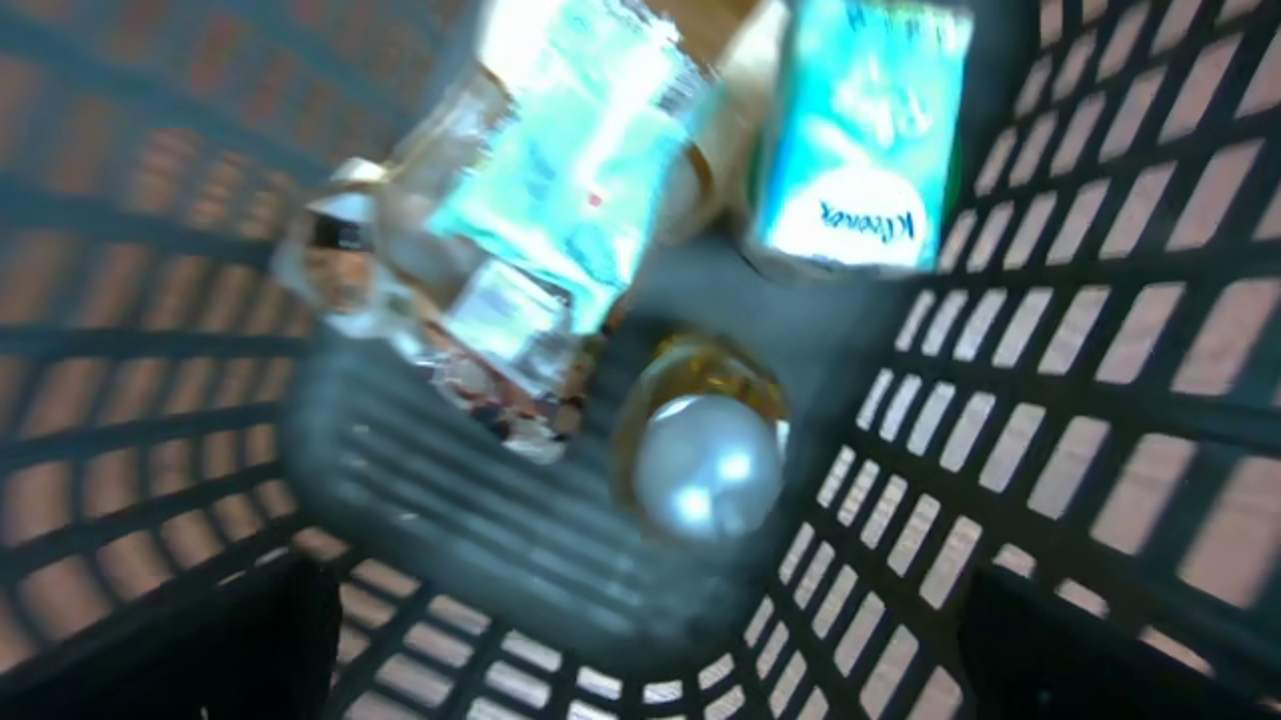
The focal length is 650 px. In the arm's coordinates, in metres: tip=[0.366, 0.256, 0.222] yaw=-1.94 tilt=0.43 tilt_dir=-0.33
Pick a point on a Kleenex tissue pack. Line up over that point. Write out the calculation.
Kleenex tissue pack: pixel (851, 191)
Going straight down, the gripper lands at: (642, 519)
Gap right in the image ≈ 0.057 m
Gap up in the image ≈ 0.080 m
Image right, in the arm's axes = (cos(yaw), sin(yaw)) = (cos(-1.94), sin(-1.94)) = (-0.361, -0.933)
Image up, in the arm's axes = (-sin(yaw), cos(yaw)) = (0.933, -0.361)
Move = gap right × image right + gap up × image up = 0.057 × (-0.361, -0.933) + 0.080 × (0.933, -0.361) = (0.054, -0.082) m
Target = tip + move = (0.366, 0.256) + (0.054, -0.082) = (0.420, 0.174) m
Distance to move = √(0.054² + (-0.082)²) = 0.098 m
Lined up before moving (within 0.02 m)? 0.098 ≥ 0.02, so no
